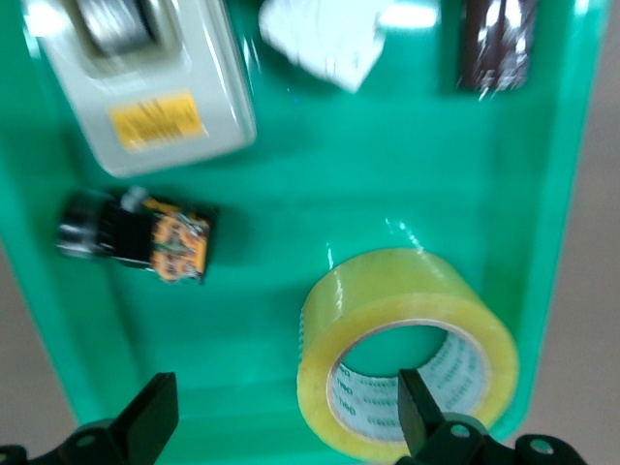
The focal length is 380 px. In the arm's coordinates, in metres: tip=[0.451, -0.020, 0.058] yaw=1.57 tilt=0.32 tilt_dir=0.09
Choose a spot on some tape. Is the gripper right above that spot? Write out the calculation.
Tape: pixel (386, 290)
Spot straight below the gripper: (291, 302)
Offset right in the picture ≈ 0.046 m
Offset up in the picture ≈ 0.028 m
Picture right, in the arm's axes = (cos(yaw), sin(yaw)) = (cos(1.57), sin(1.57)) = (0.001, 1.000)
Picture up, in the arm's axes = (-sin(yaw), cos(yaw)) = (-1.000, 0.001)
Move = offset right × picture right + offset up × picture up = 0.046 × (0.001, 1.000) + 0.028 × (-1.000, 0.001) = (-0.028, 0.046) m
Goal = tip + move = (0.451, -0.020) + (-0.028, 0.046) = (0.423, 0.026) m
Distance to move = √((-0.028)² + 0.046²) = 0.054 m
Lined up (within 0.02 m)? 0.054 ≥ 0.02, so no
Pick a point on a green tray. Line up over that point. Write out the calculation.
Green tray: pixel (405, 162)
Spot straight below the gripper: (291, 302)
Offset right in the picture ≈ 0.061 m
Offset up in the picture ≈ 0.081 m
Picture right, in the arm's axes = (cos(yaw), sin(yaw)) = (cos(1.57), sin(1.57)) = (0.001, 1.000)
Picture up, in the arm's axes = (-sin(yaw), cos(yaw)) = (-1.000, 0.001)
Move = offset right × picture right + offset up × picture up = 0.061 × (0.001, 1.000) + 0.081 × (-1.000, 0.001) = (-0.081, 0.061) m
Goal = tip + move = (0.451, -0.020) + (-0.081, 0.061) = (0.370, 0.041) m
Distance to move = √((-0.081)² + 0.061²) = 0.101 m
Already lined up (within 0.02 m)? 0.101 ≥ 0.02, so no
